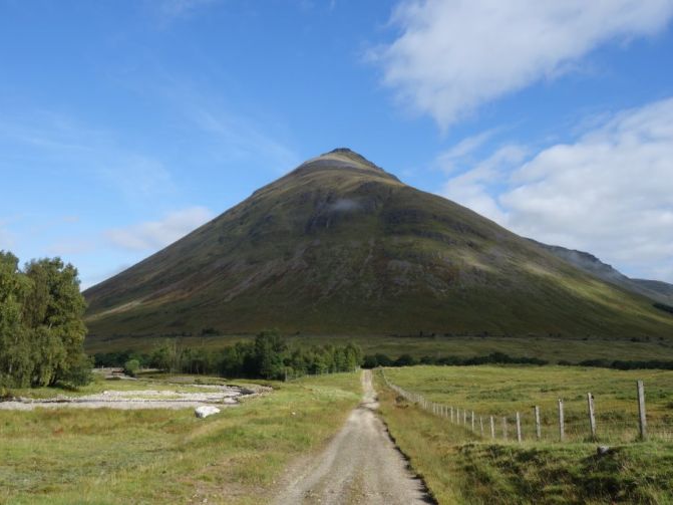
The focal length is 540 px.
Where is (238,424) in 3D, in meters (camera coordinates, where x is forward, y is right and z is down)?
(40.81, -7.38, 12.88)

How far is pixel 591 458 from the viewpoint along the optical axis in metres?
17.6

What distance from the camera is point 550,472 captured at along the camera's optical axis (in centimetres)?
1845

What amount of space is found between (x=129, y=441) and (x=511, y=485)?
96.3ft

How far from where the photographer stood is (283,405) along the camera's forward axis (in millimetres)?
61919

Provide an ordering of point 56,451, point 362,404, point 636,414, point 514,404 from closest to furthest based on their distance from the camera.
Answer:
point 56,451 → point 636,414 → point 514,404 → point 362,404

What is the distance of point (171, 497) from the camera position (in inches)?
722

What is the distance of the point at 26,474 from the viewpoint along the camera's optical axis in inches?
975

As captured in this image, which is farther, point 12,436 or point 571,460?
point 12,436

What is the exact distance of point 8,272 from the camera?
67.9 meters

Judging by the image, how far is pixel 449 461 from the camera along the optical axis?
26563 millimetres

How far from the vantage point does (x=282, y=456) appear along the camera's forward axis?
28072 millimetres

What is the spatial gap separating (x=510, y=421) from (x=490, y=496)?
3013cm

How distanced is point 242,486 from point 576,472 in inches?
475

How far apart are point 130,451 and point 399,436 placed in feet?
57.0

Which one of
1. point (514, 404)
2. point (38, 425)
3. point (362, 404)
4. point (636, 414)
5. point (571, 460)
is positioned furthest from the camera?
point (362, 404)

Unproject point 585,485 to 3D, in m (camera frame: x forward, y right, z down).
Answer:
(16.23, 7.36, 6.89)

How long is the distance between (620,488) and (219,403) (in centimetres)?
6980

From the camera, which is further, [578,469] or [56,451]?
[56,451]

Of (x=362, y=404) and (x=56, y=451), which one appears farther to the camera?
(x=362, y=404)

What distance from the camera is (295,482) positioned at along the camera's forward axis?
22.4 metres

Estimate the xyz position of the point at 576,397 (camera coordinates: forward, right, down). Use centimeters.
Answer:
(6345, 2773, 1672)

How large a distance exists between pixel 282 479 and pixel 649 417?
29.6 meters
